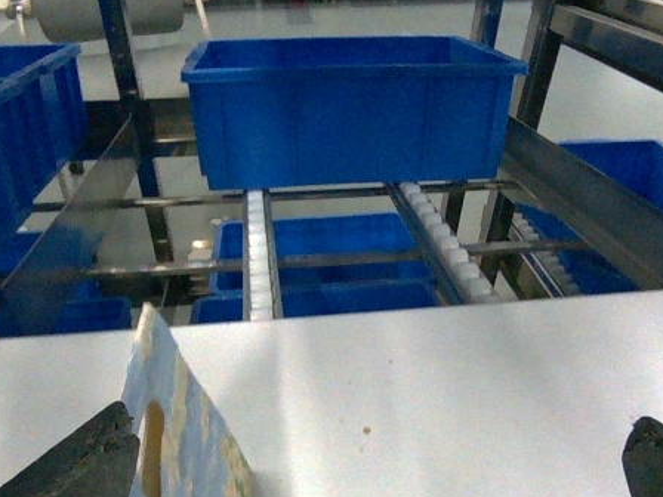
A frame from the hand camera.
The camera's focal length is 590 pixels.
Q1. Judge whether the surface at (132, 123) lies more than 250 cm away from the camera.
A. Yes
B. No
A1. B. No

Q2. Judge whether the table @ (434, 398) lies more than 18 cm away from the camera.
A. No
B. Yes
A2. B. Yes

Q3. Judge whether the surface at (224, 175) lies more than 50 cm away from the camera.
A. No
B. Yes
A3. B. Yes

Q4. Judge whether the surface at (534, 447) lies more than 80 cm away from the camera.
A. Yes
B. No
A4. B. No

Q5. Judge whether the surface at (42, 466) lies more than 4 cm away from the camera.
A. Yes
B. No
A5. A. Yes

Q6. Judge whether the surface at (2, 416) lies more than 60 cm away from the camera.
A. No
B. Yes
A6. A. No

